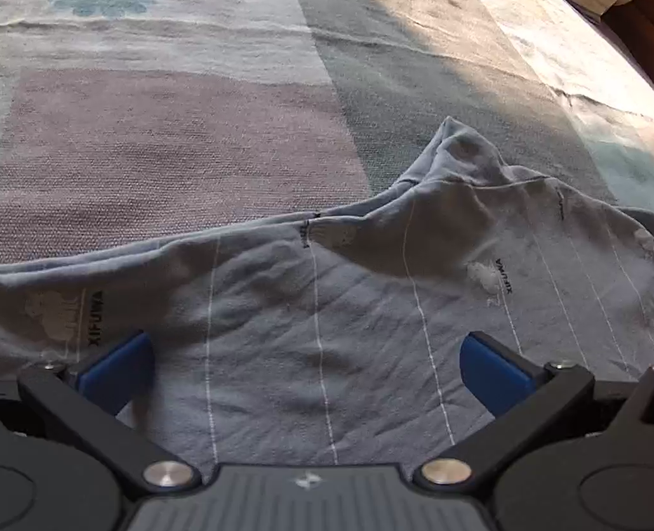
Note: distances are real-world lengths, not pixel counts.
I want to know how far the spot at pixel (247, 509) is from the spot at pixel (73, 214).
Answer:
about 146 millimeters
How far back from the spot at pixel (349, 119) is the spot at pixel (536, 96) along the optical axis?
Answer:
about 117 millimeters
Can you estimate how far the spot at pixel (484, 377) is from the spot at pixel (461, 141)?
Answer:
about 158 millimeters
Tell me the distance from the camera to the spot at pixel (461, 141).
Answer:
about 250 millimeters
i need the depth for the spot at pixel (73, 214)
Answer:
about 160 millimeters
